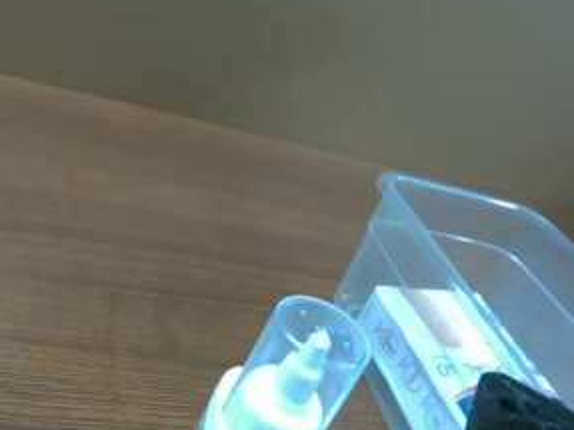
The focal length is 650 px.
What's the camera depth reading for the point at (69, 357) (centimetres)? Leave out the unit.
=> 32.2
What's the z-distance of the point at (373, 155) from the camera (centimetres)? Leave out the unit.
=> 72.8
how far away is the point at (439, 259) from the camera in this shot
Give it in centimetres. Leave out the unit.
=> 35.4
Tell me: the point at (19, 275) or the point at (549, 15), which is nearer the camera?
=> point at (19, 275)
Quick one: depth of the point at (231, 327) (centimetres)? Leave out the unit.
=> 39.9
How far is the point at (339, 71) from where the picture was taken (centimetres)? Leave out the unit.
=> 65.3
